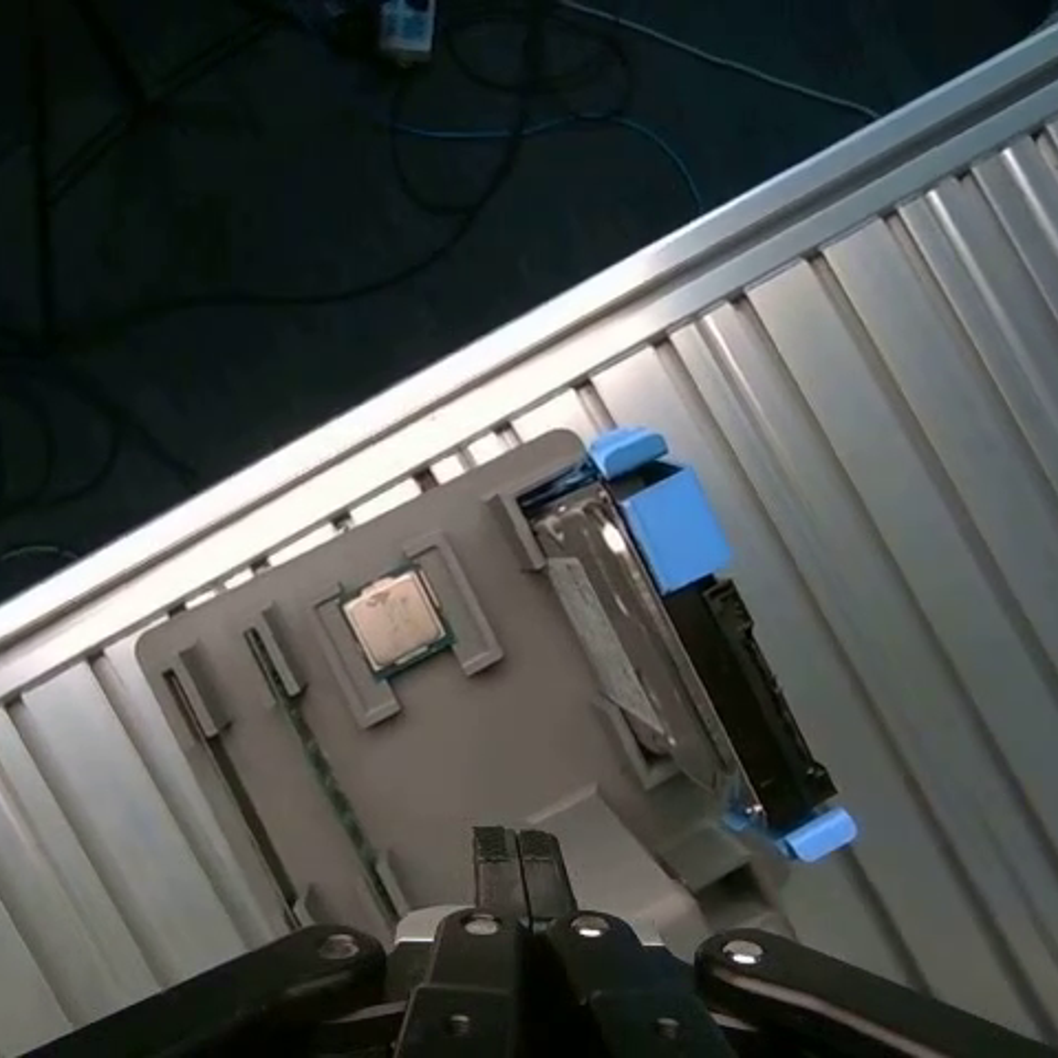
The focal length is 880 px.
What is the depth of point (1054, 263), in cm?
38.5
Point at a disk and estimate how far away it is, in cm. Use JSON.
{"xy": [691, 664], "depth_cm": 22.1}
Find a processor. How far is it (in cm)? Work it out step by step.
Pixel: (382, 624)
Opposite edges: (376, 582), (414, 657)
Span in pixels = √((414 - 376)² + (657 - 582)²) = 84 px
Physical span ≈ 3.4 cm
Distance from the camera = focal length · physical span / span in pixels = 880 · 3.4 / 84 = 35.6 cm
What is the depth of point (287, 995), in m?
0.102
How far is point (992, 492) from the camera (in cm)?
38.0
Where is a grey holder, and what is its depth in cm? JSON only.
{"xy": [466, 761], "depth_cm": 36.2}
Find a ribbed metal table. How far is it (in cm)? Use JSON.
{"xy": [973, 441], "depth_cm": 38.1}
